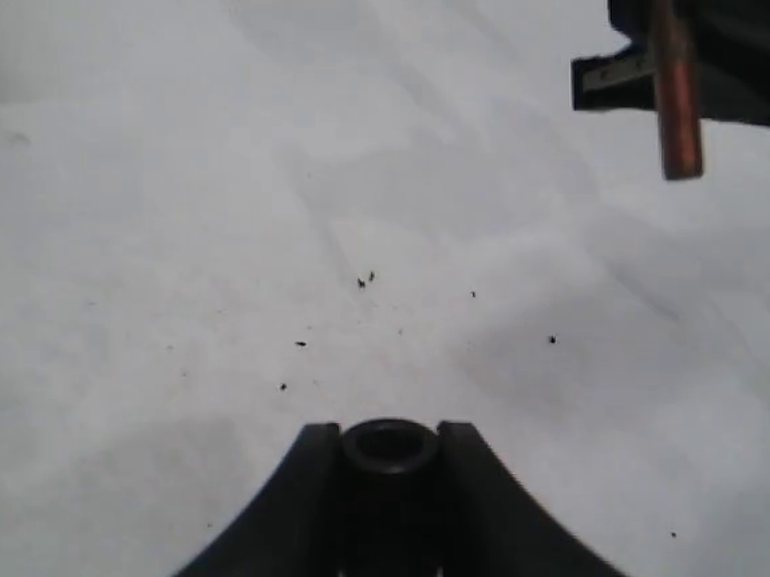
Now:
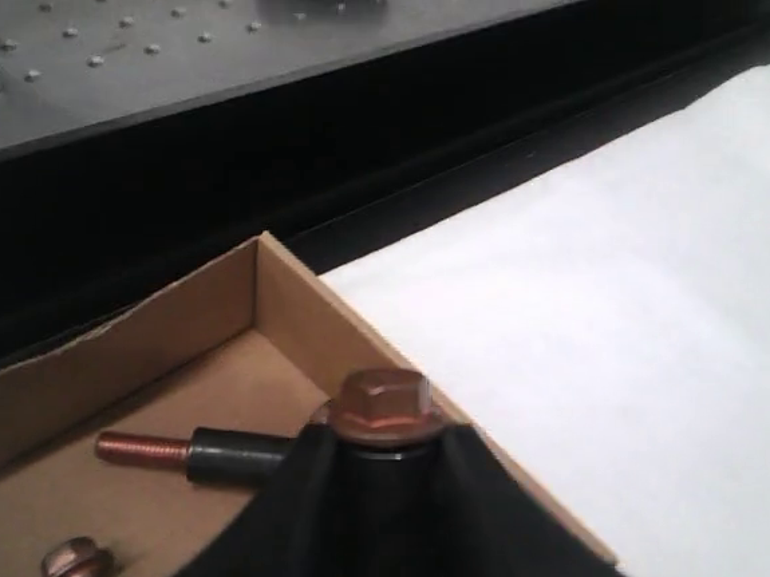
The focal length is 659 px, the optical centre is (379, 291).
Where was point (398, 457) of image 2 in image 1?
moved
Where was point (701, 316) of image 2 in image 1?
out of view
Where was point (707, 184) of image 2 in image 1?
out of view
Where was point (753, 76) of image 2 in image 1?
out of view
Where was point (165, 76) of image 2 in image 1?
out of view
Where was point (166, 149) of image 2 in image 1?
out of view
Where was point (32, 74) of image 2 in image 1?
out of view
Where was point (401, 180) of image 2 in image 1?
out of view
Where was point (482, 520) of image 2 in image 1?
on the gripper
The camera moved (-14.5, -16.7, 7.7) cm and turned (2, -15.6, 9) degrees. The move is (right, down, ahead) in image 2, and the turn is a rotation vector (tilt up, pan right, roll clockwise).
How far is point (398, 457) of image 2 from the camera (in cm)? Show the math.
Same point in image 1: it moved, so can't triangulate
Depth by eye ≈ 10.0 cm
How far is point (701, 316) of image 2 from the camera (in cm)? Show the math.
Same point in image 1: out of view, so can't triangulate
Depth by eye ≈ 31.5 cm
